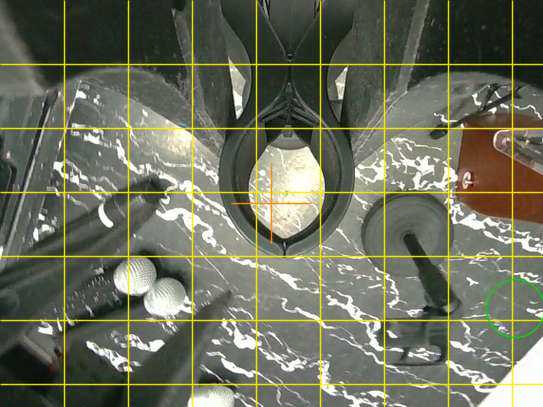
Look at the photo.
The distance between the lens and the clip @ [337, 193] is 11.6 cm.
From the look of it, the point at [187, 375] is 18.4 cm from the camera.
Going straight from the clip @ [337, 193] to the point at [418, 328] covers 21.4 cm.
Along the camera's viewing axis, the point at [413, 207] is 44.8 cm out.
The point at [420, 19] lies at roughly 6.0 cm from the camera.
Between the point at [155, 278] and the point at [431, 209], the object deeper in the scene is the point at [155, 278].
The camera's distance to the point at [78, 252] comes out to 16.9 cm.
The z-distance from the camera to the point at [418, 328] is 28.2 cm.
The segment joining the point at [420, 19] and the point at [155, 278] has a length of 53.7 cm.
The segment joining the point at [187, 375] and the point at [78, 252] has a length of 7.9 cm.
